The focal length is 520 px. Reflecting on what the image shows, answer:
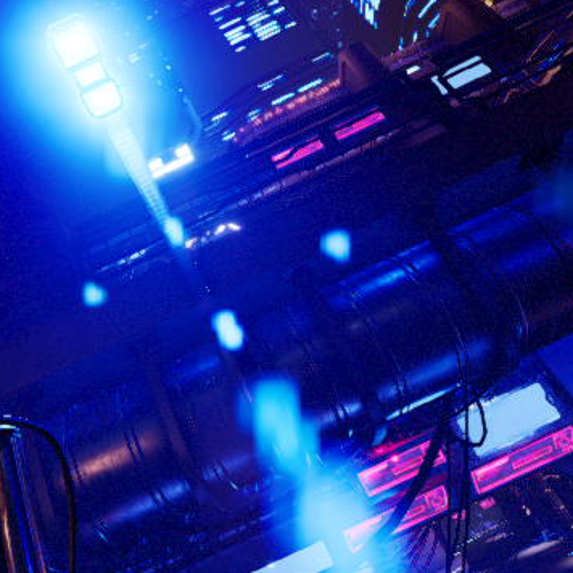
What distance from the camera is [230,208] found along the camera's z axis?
6032cm

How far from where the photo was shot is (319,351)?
18.7ft

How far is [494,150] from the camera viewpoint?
6220 mm

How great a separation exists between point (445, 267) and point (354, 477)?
49.1 ft

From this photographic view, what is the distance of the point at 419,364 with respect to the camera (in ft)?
19.1

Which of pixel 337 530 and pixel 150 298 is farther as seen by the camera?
pixel 337 530

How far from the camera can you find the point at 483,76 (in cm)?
6384

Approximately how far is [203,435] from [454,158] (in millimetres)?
4162

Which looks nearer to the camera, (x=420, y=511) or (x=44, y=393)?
(x=44, y=393)

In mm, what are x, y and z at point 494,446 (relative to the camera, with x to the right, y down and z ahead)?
(7050, 5570, 19769)

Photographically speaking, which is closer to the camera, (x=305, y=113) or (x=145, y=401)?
(x=145, y=401)

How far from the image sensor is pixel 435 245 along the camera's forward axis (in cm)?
602

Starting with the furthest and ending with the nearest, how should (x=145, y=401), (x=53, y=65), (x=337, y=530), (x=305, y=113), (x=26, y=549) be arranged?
(x=305, y=113) > (x=53, y=65) > (x=337, y=530) > (x=145, y=401) > (x=26, y=549)

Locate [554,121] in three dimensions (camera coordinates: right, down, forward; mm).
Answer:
(2911, -1859, 6324)

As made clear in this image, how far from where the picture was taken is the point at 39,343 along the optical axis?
5545mm

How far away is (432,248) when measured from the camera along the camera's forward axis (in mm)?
6303

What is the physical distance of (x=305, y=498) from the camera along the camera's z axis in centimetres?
1977

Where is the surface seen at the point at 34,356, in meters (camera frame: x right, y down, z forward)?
(-2.87, 0.80, 5.48)

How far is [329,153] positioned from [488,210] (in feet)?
187

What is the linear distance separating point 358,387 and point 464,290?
1.58m

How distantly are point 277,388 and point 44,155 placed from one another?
75572mm

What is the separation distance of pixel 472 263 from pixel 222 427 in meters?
3.23

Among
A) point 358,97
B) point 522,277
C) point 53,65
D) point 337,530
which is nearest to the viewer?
point 522,277
